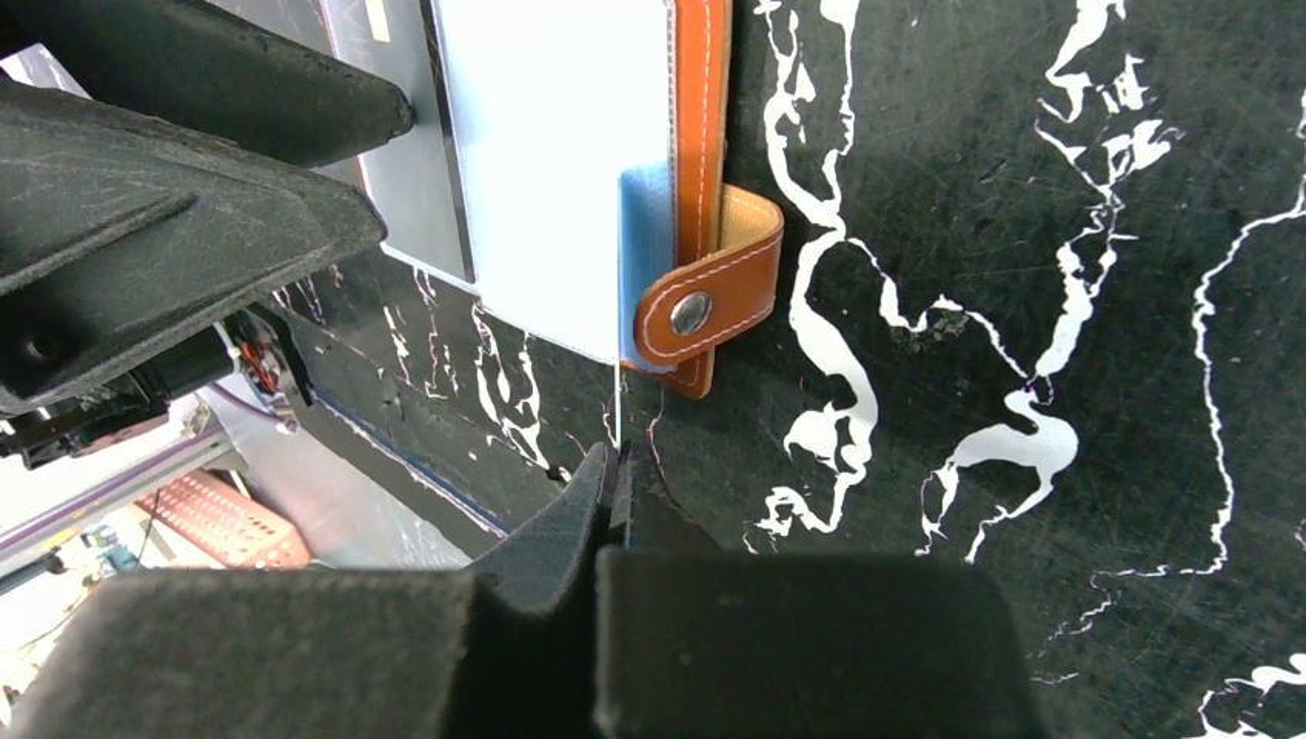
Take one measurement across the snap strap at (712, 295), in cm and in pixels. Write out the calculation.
Real size ~ 4.1 cm
Edges: (661, 363), (777, 210)
Size in pixels = sqrt((777 - 661)**2 + (363 - 210)**2) = 192 px
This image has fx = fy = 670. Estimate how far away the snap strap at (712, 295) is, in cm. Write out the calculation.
Depth = focal length * real size / size in pixels = 670 * 4.1 / 192 = 14.3 cm
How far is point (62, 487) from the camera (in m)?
0.696
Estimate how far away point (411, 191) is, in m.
0.214
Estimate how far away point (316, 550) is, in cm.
76.6
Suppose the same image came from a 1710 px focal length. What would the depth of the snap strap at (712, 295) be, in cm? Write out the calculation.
Depth = focal length * real size / size in pixels = 1710 * 4.1 / 192 = 36.5 cm
